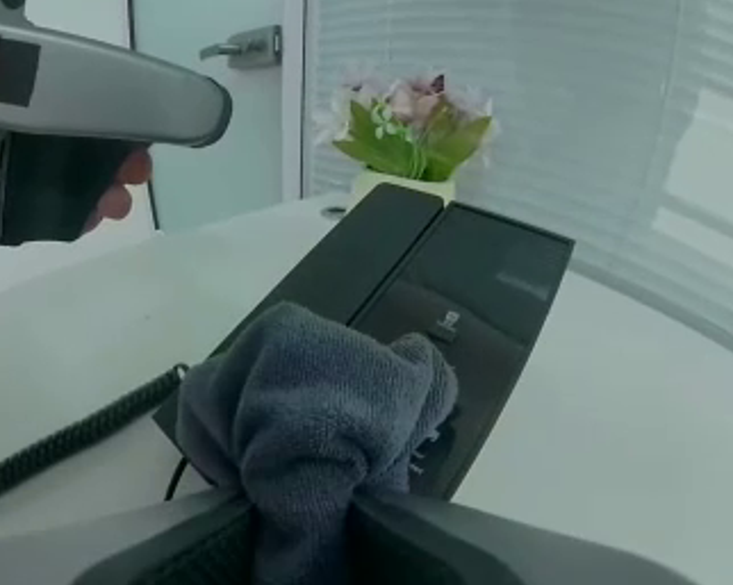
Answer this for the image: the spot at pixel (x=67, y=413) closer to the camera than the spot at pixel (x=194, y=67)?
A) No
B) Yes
B
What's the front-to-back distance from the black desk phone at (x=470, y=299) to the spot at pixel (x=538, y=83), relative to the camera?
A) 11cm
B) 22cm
B
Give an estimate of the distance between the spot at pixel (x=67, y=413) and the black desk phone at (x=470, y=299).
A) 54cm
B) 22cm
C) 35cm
B
